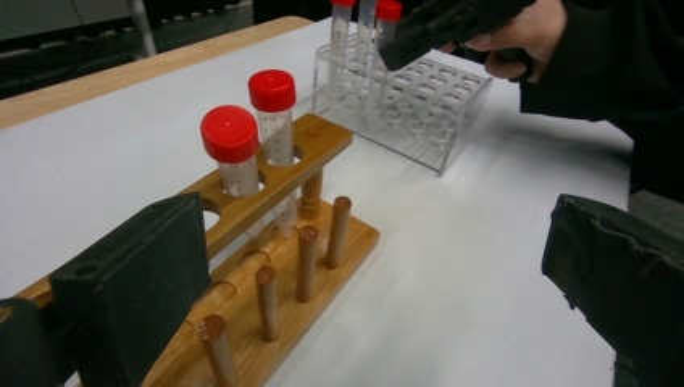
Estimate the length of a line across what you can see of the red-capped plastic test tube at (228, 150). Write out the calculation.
Real span ≈ 1.8 cm
Edges: (207, 151), (256, 150)
Apparent span = sqrt((256 - 207)^2 + (151 - 150)^2) = 49 px
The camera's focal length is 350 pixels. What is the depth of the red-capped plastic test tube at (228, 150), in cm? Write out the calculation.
Distance from the camera = focal length * real span / apparent span = 350 * 1.8 / 49 = 12.9 cm
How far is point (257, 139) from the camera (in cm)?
13.6
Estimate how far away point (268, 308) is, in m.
0.16
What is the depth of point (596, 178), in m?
0.35
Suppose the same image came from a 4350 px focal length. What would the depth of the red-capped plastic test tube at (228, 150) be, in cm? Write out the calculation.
Distance from the camera = focal length * real span / apparent span = 4350 * 1.8 / 49 = 159.8 cm
